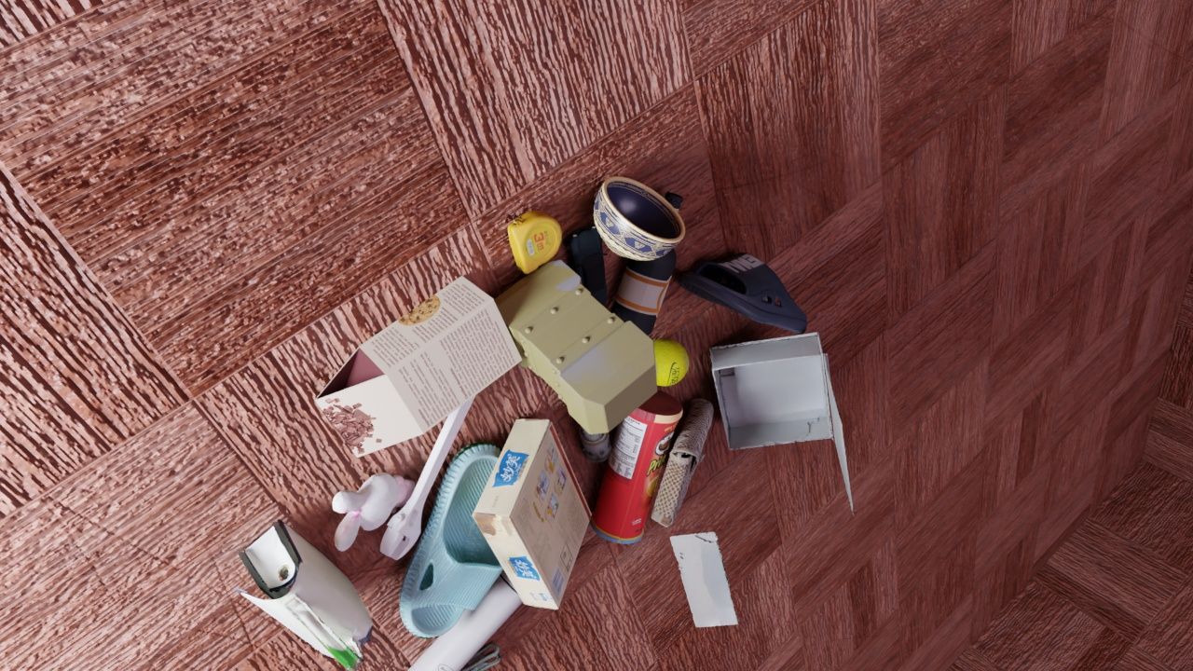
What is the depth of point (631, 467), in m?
1.178
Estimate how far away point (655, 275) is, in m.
1.055
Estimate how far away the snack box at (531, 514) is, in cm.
110.4
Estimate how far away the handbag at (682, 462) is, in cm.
124.8
